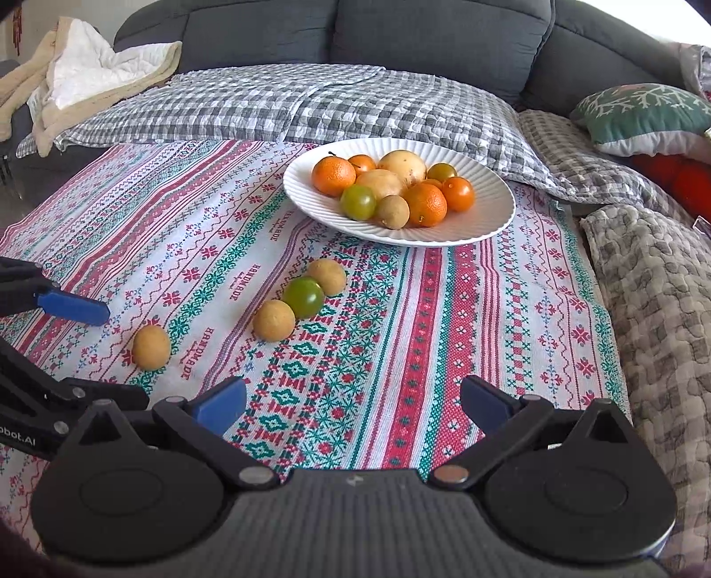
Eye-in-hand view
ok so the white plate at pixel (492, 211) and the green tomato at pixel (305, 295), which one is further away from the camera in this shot The farther one is the white plate.
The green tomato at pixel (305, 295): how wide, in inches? My estimate is 0.9 inches.
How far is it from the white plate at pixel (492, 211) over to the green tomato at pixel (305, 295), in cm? They're about 17.8 centimetres apart.
